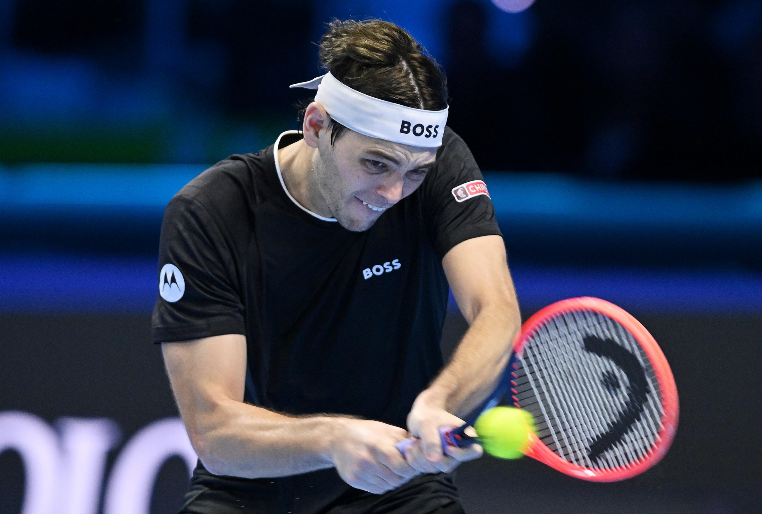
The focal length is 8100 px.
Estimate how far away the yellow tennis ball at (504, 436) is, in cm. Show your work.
Edge pixels: (474, 428), (535, 428)
Real span ≈ 8.0 cm
Span in pixels = 535 - 474 = 61 px
Depth = focal length × real span / span in pixels = 8100 × 8.0 / 61 = 1062.3 cm
